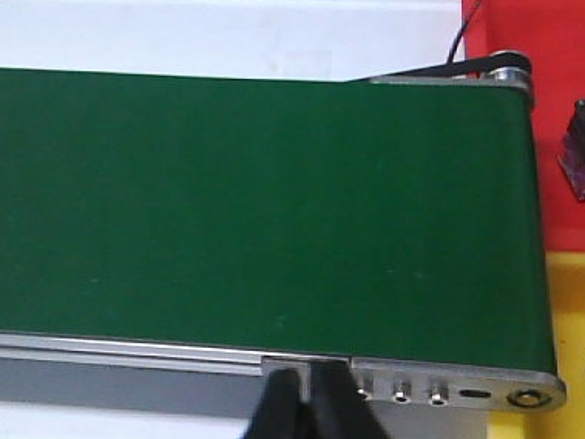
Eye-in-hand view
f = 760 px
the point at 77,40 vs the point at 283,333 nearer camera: The point at 283,333
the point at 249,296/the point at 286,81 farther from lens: The point at 286,81
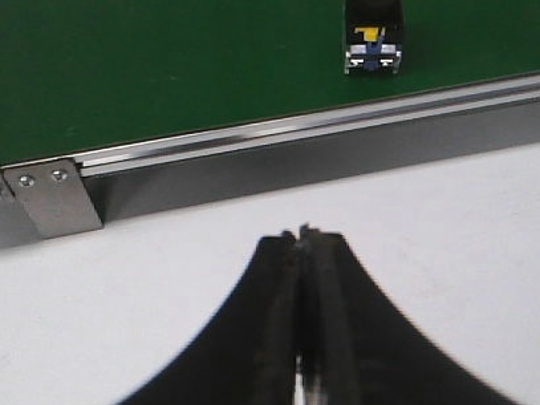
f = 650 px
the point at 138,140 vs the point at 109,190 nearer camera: The point at 138,140
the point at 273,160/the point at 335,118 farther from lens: The point at 273,160
